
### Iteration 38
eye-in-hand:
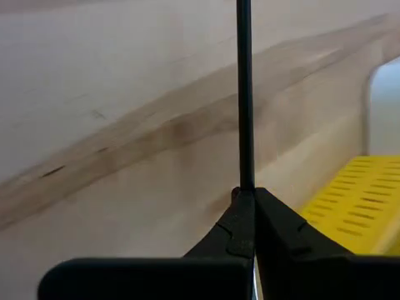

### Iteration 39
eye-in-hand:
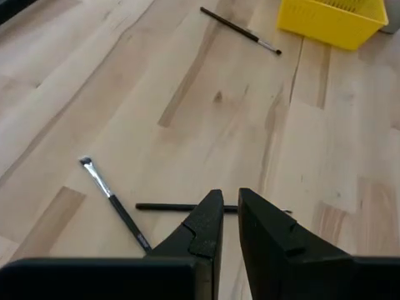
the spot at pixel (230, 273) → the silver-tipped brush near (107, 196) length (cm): 11.8
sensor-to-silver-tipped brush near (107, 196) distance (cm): 22.8
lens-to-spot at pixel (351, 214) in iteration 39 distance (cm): 25.3
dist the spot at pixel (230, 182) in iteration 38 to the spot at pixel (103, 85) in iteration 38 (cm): 7.0
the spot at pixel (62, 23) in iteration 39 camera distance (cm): 33.8
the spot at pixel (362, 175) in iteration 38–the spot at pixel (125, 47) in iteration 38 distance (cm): 15.6
